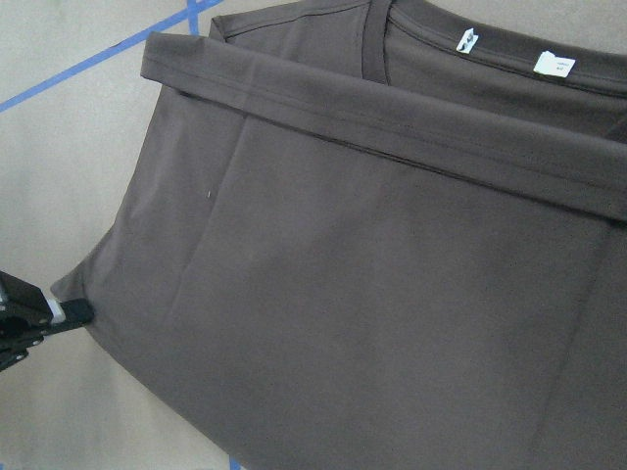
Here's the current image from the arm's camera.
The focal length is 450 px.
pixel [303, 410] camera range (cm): 32
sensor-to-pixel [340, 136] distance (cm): 32
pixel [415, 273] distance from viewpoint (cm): 29
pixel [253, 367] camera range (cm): 34
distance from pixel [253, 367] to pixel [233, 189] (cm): 14
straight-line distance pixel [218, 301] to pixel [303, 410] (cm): 10
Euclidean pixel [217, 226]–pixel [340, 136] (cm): 12
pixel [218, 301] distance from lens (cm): 36
